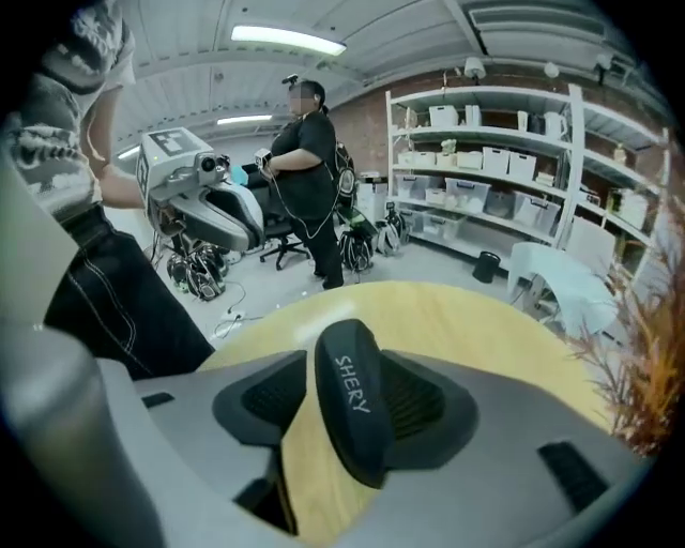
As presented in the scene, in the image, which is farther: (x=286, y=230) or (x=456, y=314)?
(x=286, y=230)

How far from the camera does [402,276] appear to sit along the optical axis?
1502 millimetres

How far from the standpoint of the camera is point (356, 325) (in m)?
0.161

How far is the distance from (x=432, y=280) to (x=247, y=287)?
182.6 centimetres

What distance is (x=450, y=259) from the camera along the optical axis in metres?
1.684

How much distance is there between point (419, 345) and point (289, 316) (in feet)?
0.634

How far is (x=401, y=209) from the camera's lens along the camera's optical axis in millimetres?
1936

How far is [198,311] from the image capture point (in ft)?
4.037

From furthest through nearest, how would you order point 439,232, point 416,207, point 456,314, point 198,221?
point 416,207
point 439,232
point 456,314
point 198,221

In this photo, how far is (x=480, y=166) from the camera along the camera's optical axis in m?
1.059

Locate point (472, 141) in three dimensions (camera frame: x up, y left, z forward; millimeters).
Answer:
(1497, -1507, 1265)

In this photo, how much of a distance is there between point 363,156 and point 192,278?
3.243 metres

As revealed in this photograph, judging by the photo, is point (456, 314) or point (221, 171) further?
point (456, 314)

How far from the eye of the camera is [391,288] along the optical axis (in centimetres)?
28.8

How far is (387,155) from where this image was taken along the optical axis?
2355 mm

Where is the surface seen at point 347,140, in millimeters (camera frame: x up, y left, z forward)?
(2635, -97, 2762)

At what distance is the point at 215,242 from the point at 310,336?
16.4cm

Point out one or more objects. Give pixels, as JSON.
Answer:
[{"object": "case", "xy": [350, 402]}]
